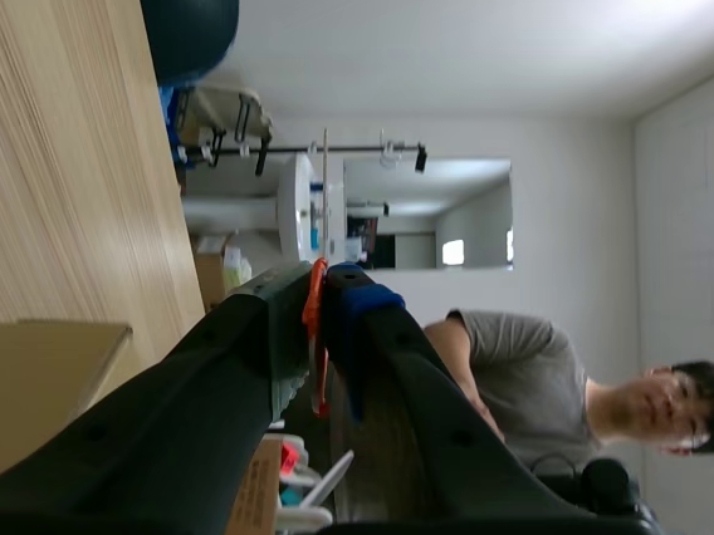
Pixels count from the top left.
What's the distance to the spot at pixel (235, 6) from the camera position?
Roughly 0.496 m.
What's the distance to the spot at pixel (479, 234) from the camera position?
Roughly 2.820 m.
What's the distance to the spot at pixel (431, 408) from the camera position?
Roughly 0.070 m.
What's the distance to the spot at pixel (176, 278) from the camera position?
Roughly 0.520 m.
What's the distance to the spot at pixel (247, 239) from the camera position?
Roughly 2.371 m.
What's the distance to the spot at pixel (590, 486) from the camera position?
Roughly 0.910 m.
